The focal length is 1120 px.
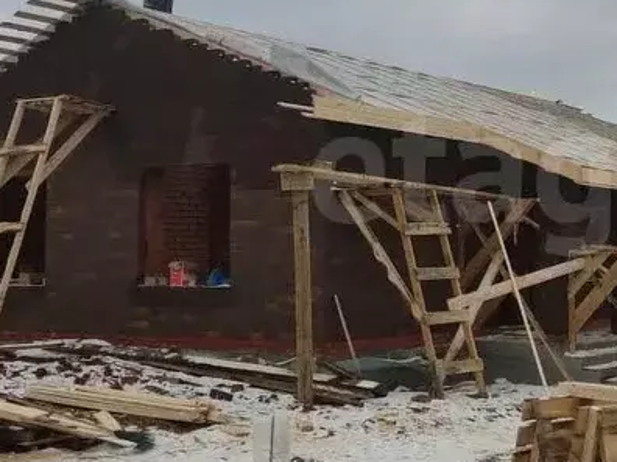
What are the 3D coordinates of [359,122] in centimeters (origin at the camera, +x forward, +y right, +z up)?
(1259, 57, 122)

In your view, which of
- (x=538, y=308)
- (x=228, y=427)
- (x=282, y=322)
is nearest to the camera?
(x=228, y=427)

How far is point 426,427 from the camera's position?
1147 centimetres

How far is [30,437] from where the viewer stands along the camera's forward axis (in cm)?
1046

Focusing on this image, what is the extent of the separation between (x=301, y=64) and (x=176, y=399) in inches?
198

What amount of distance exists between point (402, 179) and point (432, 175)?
522 mm

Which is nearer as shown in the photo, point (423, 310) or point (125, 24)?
point (423, 310)

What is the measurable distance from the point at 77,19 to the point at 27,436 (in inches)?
281

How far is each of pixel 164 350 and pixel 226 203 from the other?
2.52 metres

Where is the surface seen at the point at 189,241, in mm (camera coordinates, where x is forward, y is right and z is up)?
(15864, -1599, -141)

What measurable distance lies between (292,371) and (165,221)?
3647mm

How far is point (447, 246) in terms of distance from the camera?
1318cm

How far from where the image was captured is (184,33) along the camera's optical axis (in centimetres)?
1467

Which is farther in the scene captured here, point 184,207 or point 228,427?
point 184,207

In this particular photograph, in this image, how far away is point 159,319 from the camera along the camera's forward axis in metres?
14.8

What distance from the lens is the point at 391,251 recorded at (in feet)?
47.0

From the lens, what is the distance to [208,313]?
14345 mm

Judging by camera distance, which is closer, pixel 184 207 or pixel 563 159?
pixel 563 159

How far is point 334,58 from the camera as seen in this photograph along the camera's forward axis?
18.2 meters

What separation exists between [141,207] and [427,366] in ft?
14.6

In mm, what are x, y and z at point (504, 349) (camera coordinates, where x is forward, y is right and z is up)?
(14365, 2523, -1538)

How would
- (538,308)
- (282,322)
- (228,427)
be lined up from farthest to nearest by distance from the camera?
(538,308)
(282,322)
(228,427)

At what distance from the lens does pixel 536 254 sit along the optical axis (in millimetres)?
16546
